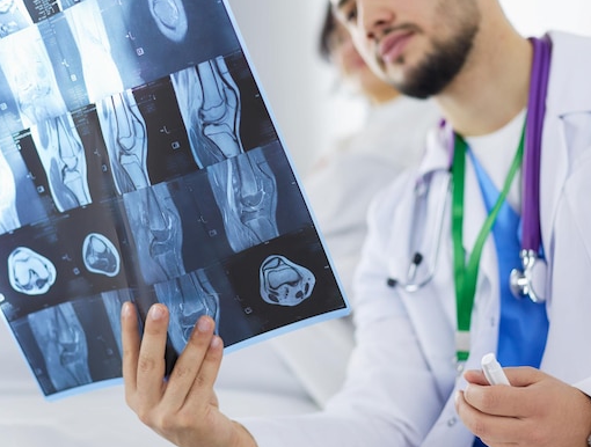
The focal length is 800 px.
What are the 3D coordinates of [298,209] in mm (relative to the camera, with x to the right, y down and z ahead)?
(3, -15, 853)

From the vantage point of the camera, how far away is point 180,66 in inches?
32.9

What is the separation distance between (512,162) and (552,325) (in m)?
0.29

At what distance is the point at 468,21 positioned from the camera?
4.42 feet

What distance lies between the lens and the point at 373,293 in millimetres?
1405

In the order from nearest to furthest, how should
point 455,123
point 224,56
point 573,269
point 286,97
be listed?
point 224,56
point 573,269
point 455,123
point 286,97

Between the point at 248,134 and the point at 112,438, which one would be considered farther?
the point at 112,438

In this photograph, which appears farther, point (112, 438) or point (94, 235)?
point (112, 438)

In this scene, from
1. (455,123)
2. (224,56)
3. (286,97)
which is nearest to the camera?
(224,56)

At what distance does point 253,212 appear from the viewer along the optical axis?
86 centimetres

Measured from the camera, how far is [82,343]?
954mm

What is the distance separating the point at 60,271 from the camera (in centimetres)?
93

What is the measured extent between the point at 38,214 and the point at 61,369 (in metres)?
0.20

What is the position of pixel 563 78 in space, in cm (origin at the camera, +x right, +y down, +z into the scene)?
(40, -22, 121)

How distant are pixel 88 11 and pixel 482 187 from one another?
0.72m

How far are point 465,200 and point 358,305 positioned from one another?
0.91ft

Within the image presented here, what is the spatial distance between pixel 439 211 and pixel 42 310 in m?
0.67

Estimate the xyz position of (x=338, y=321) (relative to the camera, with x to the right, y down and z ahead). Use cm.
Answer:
(9, 20, 161)

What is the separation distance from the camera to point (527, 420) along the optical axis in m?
0.81

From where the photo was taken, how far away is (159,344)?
2.78 ft

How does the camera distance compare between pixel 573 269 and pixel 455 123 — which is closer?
pixel 573 269

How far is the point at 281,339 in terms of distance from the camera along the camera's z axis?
1501 mm

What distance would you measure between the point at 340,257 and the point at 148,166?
99cm
